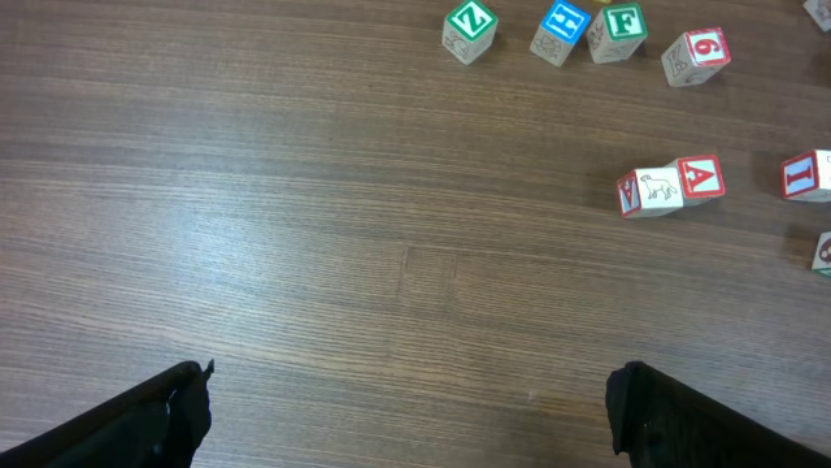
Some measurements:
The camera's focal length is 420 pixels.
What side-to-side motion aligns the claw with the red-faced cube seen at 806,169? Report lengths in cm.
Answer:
28.0 right
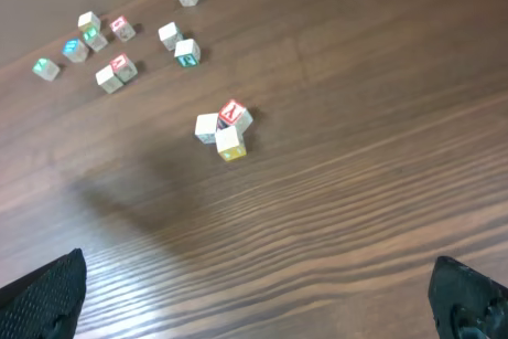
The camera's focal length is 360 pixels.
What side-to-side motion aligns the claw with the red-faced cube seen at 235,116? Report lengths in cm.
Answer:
3.2 left
